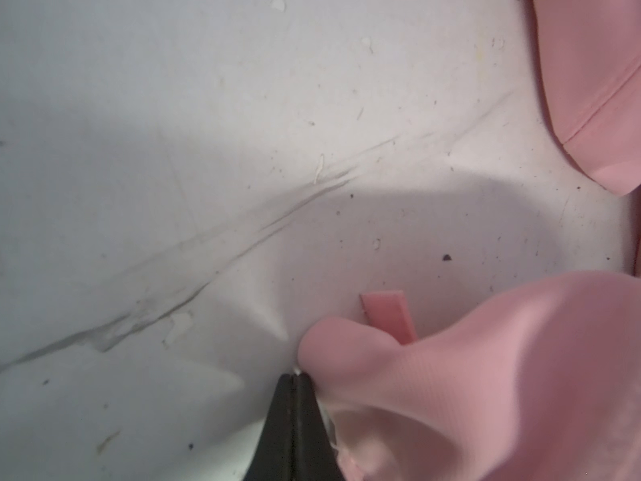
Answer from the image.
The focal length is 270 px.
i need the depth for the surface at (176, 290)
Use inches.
2.9

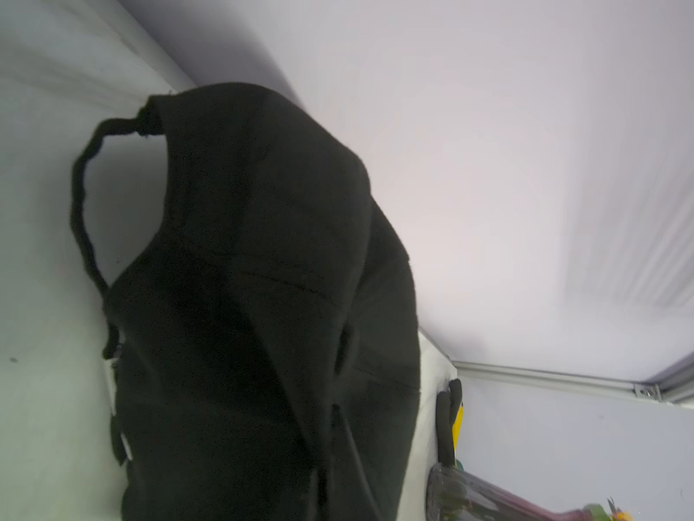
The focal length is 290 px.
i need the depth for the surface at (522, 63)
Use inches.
6.0

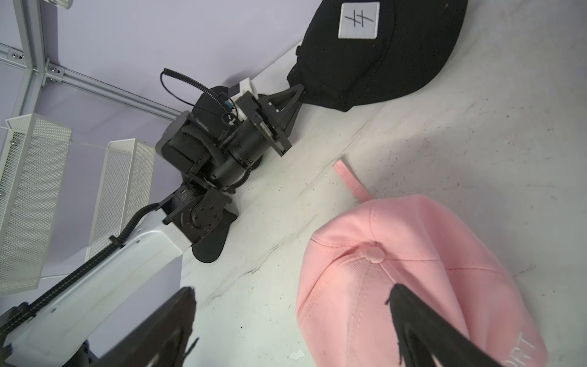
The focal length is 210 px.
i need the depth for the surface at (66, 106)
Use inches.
22.3

